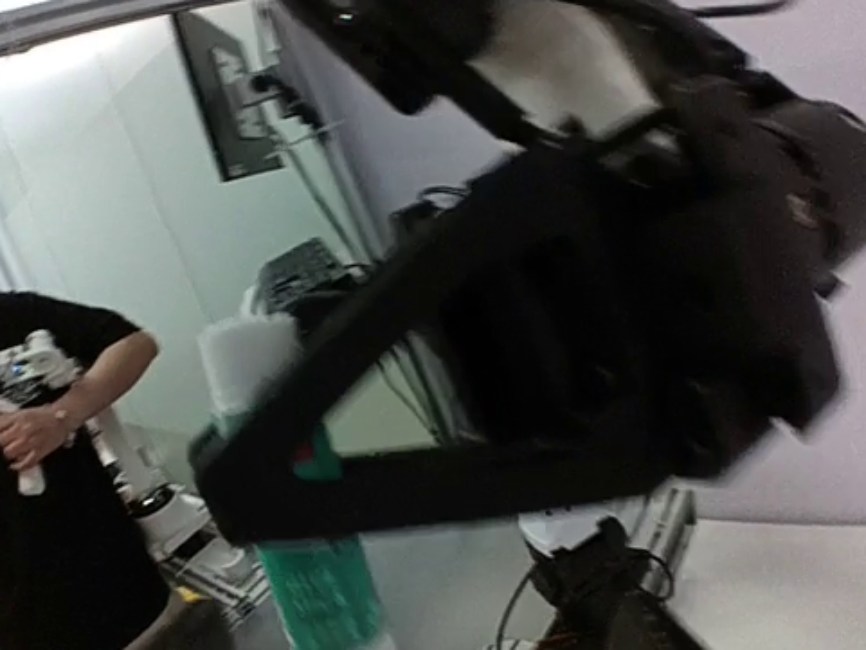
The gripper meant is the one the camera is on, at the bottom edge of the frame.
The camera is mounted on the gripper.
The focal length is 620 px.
In this image, is the glue stick at pixel (326, 602) less than 4 cm from the tips of the fingers?
[A] No [B] Yes
=> B
